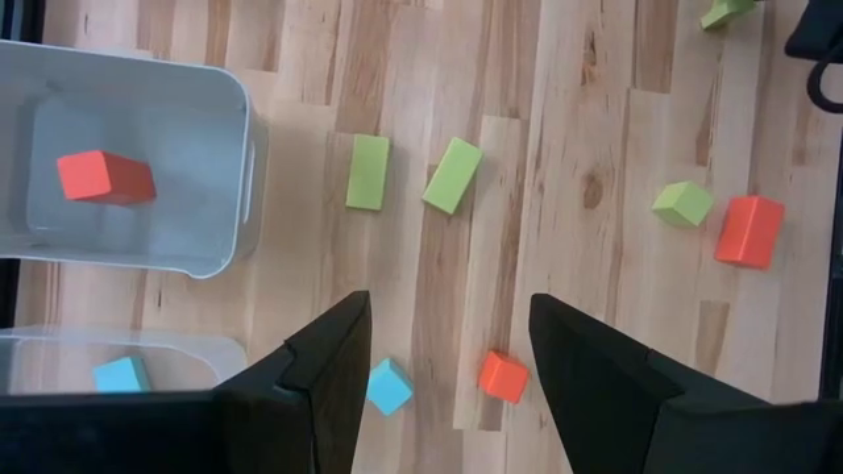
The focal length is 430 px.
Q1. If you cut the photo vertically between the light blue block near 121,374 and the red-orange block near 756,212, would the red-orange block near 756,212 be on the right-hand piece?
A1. yes

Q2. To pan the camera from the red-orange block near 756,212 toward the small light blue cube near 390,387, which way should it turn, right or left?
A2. left

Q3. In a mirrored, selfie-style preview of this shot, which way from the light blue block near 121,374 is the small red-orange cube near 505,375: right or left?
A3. left

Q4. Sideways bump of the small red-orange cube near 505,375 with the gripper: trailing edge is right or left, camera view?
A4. left

